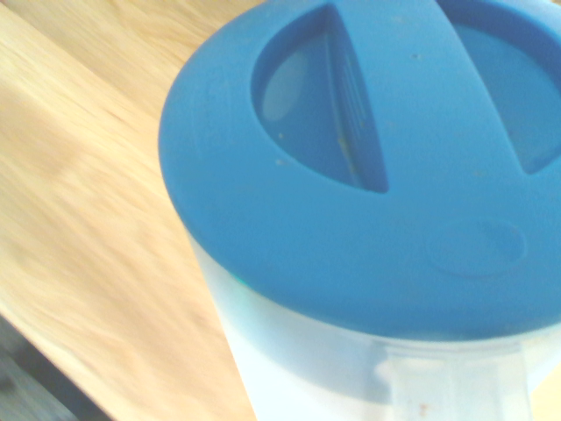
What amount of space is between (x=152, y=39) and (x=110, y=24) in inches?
1.75

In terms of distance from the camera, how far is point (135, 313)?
44.6 cm

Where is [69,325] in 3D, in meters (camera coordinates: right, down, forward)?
(-0.175, 0.099, 0.443)

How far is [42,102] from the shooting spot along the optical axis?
0.485 metres

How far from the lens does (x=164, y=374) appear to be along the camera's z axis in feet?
1.428

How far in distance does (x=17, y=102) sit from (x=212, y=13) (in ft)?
0.639

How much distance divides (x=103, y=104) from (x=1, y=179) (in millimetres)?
110

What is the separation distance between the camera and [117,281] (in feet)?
1.480

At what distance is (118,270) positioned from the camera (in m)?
0.453

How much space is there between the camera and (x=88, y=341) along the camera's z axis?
1.444ft

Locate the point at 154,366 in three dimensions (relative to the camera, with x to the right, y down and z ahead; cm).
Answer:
(-10.4, 13.1, 43.7)

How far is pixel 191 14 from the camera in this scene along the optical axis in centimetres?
49.5

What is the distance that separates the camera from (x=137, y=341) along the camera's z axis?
0.441 meters

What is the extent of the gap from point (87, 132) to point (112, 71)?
61 millimetres
